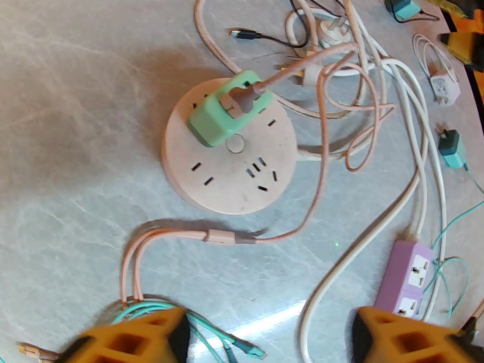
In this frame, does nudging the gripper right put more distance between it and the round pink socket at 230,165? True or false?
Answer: True
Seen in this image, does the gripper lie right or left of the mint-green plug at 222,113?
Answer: Right
